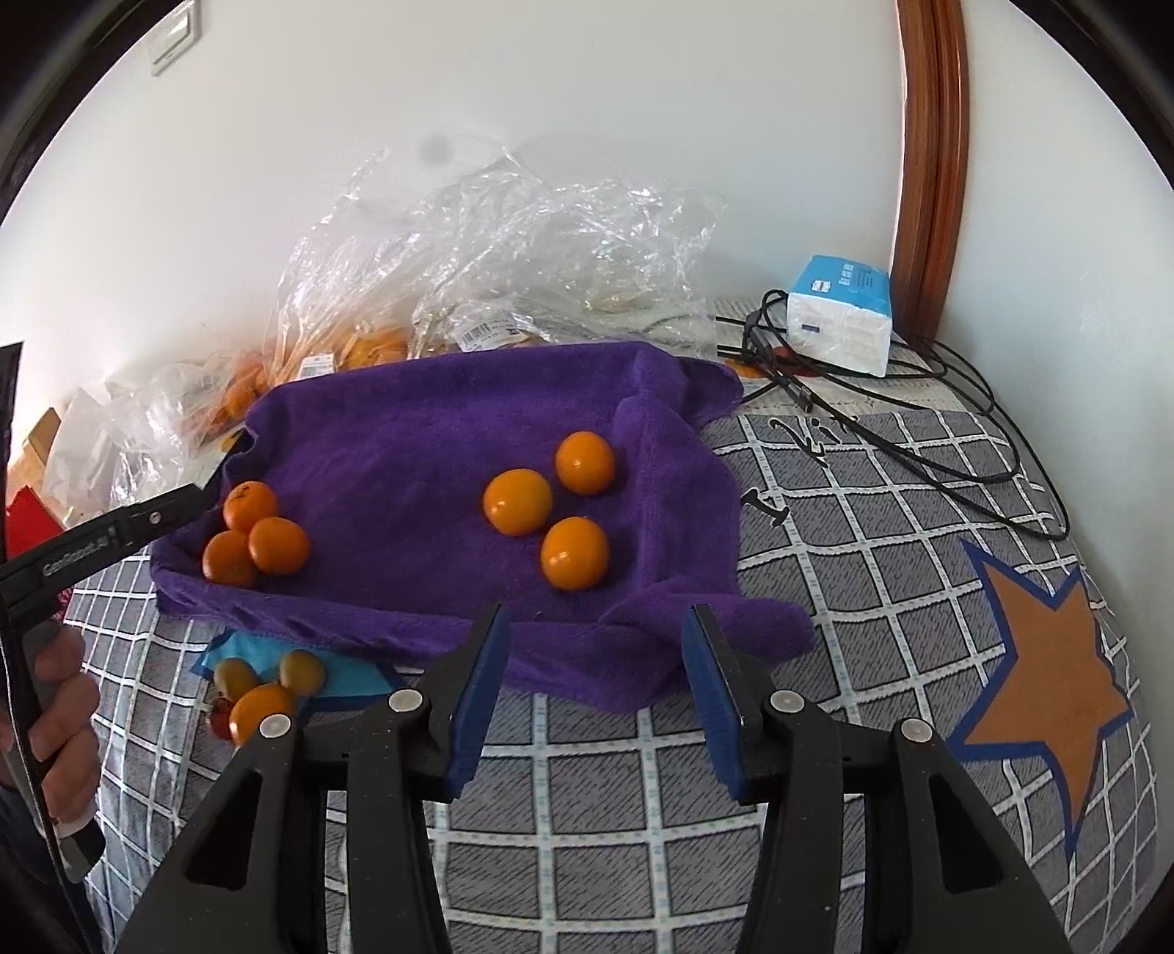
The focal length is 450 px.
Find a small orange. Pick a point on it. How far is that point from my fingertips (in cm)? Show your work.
Where the fingertips would meet: pixel (600, 624), depth ≈ 12.9 cm
Small orange: pixel (585, 461), depth ≈ 23.0 cm
Forward = object depth - fingertip depth = 23.0 - 12.9 = 10.1 cm
Right of the fingertips ≈ -0.7 cm
Down from the fingertips ≈ -5.6 cm
Straight-line distance = √(forward² + right² + down²) = √(10.1² + (-0.7)² + (-5.6)²) = 11.6 cm
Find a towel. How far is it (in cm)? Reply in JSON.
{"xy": [385, 459], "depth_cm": 28.3}
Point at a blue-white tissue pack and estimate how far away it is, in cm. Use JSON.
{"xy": [837, 306], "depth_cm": 28.8}
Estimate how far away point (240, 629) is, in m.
0.200
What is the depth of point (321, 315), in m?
0.359
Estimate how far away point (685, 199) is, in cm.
30.3
